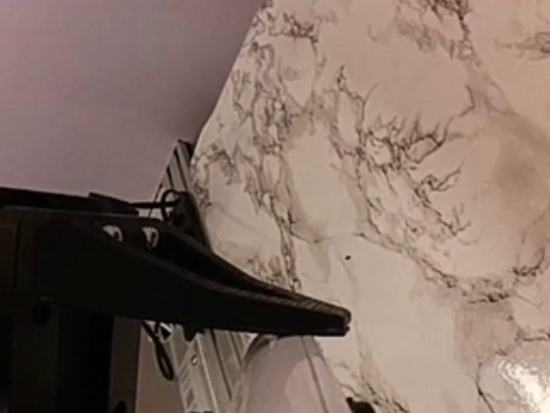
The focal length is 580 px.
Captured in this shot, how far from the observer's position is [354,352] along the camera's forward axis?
0.344 m

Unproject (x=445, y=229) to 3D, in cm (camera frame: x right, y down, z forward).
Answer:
(9.0, 1.3, 29.9)

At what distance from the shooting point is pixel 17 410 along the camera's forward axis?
0.434ft

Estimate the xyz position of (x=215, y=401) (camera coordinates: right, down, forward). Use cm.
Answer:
(-5.0, 17.1, 48.9)

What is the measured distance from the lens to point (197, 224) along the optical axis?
0.637 m

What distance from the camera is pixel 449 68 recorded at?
324mm

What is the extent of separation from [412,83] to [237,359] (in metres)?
0.268

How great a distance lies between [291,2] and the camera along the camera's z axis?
0.558 m

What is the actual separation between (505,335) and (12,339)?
0.206 m

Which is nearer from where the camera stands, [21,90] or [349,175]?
[349,175]

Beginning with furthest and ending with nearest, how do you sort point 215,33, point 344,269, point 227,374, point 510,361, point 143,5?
point 215,33 > point 143,5 > point 227,374 > point 344,269 > point 510,361

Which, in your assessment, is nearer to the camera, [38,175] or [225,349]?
[225,349]

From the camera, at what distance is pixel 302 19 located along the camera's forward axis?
20.74 inches

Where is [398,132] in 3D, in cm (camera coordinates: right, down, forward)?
(7.7, -4.5, 35.5)

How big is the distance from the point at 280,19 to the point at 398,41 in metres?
0.229

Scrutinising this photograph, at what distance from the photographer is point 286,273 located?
440 millimetres

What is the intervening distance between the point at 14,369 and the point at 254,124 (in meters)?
0.454

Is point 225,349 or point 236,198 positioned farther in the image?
point 236,198

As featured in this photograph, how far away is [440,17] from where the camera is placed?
34.0 centimetres

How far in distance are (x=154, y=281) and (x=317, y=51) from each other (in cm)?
38.6

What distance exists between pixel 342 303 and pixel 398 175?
0.289ft

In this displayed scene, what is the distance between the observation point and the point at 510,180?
265 mm

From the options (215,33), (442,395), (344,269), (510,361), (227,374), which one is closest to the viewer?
(510,361)
